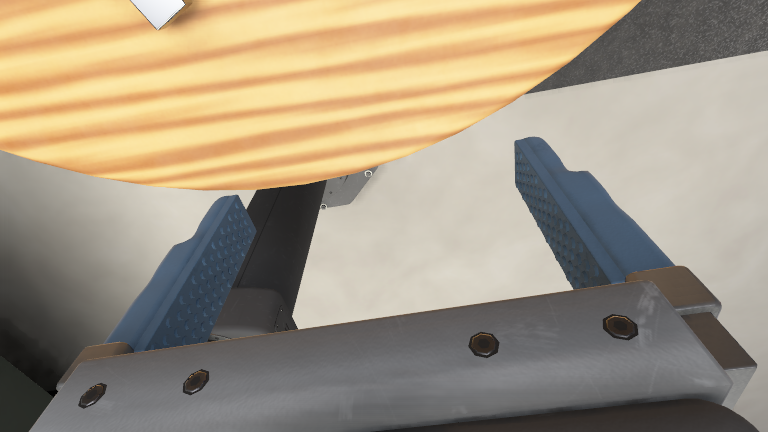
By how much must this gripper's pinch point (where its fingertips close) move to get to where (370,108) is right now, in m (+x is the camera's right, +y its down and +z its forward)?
(-0.013, -0.118, 0.302)

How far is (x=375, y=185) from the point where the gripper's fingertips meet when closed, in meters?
1.229

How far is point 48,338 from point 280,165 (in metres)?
2.190

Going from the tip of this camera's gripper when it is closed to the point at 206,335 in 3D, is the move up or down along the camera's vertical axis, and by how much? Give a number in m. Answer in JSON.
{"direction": "down", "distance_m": 0.049}

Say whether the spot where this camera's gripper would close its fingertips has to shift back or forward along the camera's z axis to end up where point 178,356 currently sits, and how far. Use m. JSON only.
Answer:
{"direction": "back", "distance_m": 0.081}

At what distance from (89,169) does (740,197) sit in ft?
6.339

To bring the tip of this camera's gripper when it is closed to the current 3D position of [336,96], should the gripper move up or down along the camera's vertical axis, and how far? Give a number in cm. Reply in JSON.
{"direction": "up", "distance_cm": 13.0}

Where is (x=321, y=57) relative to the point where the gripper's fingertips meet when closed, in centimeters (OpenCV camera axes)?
(-6.6, -16.6, 26.9)

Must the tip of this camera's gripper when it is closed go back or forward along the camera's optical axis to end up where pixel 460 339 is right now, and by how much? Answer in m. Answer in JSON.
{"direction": "back", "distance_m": 0.092}

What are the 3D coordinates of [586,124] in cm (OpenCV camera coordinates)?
(66.4, -30.0, 124.2)

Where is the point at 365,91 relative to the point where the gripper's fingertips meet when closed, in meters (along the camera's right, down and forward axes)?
(-0.018, -0.135, 0.290)

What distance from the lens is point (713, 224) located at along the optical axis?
1472mm

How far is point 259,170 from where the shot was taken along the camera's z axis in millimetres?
505

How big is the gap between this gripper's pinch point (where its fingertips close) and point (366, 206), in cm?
128.0

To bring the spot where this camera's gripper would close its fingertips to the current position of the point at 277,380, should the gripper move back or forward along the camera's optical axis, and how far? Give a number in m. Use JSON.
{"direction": "back", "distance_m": 0.090}

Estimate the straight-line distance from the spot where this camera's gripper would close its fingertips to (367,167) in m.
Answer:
0.355

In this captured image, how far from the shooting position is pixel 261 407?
0.198 ft

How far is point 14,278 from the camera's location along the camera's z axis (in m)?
1.658

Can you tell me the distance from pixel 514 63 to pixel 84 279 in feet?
6.442

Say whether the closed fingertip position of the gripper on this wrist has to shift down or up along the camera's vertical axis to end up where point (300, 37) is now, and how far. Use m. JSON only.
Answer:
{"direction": "up", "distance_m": 0.183}
